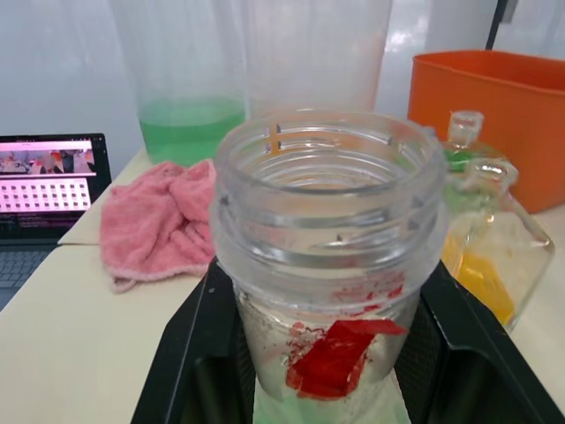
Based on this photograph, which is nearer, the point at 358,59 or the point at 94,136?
the point at 358,59

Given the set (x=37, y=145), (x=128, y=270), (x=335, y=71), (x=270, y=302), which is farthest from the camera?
(x=37, y=145)

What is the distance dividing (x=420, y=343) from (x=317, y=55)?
15.35 inches

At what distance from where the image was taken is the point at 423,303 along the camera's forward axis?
0.064m

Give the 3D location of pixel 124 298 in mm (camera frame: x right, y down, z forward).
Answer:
(-142, 78, 314)

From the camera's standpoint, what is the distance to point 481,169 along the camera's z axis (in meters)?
0.210

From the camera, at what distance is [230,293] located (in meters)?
0.066

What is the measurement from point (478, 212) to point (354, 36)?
29.0cm

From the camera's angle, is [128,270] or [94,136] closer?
[128,270]

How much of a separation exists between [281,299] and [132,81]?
0.483 metres

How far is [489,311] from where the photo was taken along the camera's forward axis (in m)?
0.062

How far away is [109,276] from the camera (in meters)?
0.340

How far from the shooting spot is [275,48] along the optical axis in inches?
15.24

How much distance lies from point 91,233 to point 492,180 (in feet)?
1.310

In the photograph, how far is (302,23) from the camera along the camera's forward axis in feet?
1.225

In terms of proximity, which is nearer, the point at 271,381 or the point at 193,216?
the point at 271,381

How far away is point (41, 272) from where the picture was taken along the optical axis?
34.3 cm

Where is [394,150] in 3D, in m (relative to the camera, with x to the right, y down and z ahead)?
(0.022, -0.012, 0.069)

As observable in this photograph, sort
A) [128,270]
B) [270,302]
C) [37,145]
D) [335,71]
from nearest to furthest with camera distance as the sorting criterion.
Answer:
[270,302] < [128,270] < [335,71] < [37,145]

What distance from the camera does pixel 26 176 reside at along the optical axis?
71.6 centimetres

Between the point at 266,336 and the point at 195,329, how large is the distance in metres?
0.012

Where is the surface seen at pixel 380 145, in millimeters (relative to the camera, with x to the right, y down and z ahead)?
(20, -14, 71)

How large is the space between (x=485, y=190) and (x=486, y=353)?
0.180 m
